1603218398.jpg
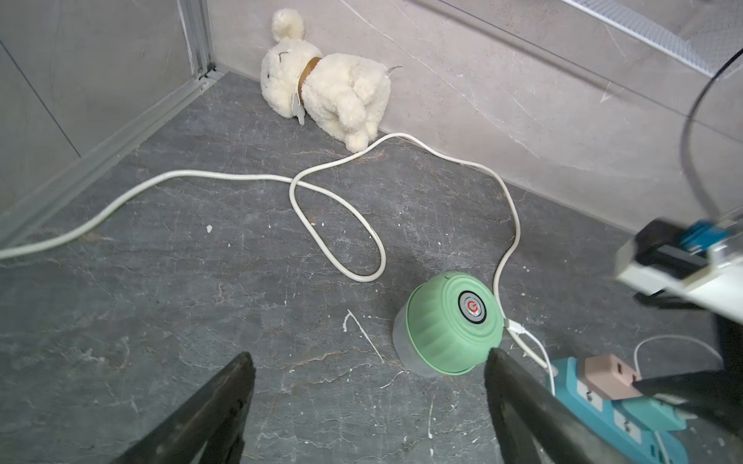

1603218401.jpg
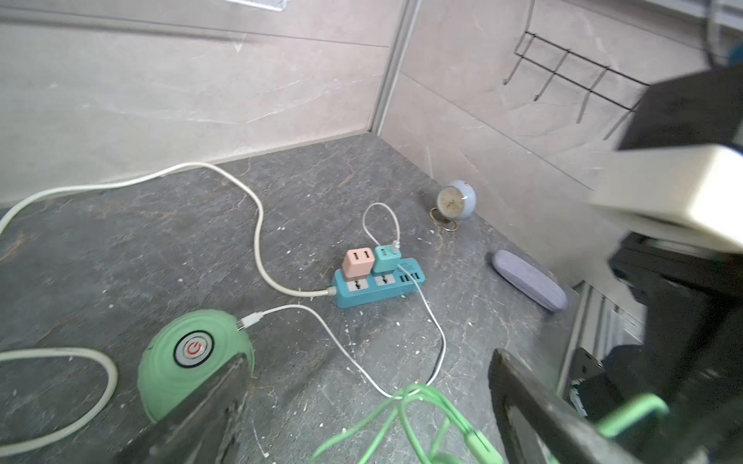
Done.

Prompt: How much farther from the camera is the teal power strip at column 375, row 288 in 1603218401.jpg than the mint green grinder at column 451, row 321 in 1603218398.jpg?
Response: 18.6 cm

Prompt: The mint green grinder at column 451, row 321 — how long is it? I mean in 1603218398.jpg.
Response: approx. 12.2 cm

